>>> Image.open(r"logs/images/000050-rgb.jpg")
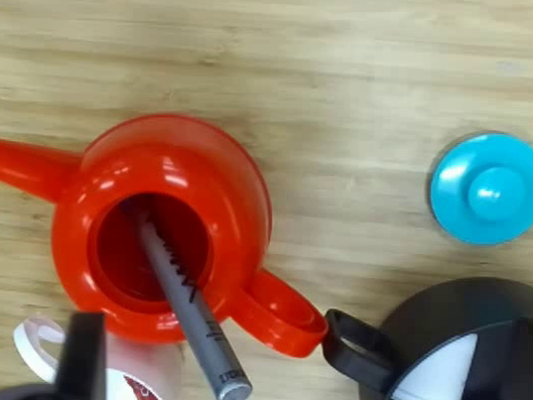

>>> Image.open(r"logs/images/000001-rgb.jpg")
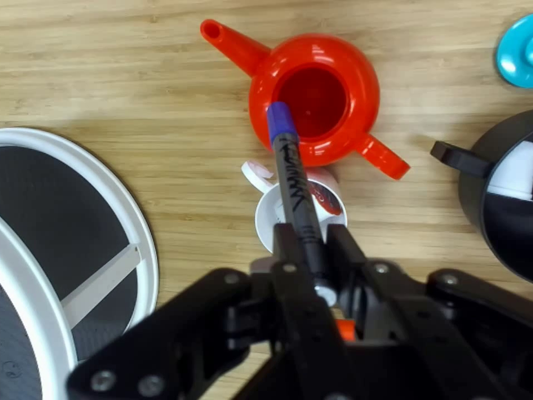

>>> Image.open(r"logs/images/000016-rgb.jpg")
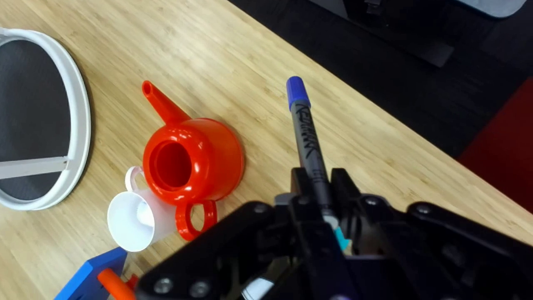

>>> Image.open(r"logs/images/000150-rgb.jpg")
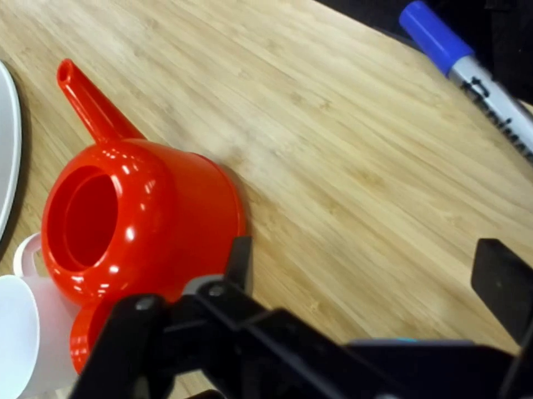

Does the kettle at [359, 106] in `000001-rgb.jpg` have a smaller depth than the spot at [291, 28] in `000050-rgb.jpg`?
Yes.
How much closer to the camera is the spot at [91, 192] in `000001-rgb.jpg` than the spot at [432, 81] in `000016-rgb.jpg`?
55.8 cm.
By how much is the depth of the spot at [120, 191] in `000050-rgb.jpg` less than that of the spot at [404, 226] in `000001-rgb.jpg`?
8.8 cm.
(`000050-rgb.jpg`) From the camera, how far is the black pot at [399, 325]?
~38.1 cm.
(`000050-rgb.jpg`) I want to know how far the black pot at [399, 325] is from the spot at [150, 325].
~13.0 cm.
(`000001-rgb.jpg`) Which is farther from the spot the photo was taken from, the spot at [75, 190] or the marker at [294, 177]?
The spot at [75, 190].
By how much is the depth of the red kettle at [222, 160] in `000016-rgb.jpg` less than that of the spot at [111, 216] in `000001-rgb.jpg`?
9.0 cm.
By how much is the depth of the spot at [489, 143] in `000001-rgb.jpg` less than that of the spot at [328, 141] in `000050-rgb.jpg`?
6.5 cm.
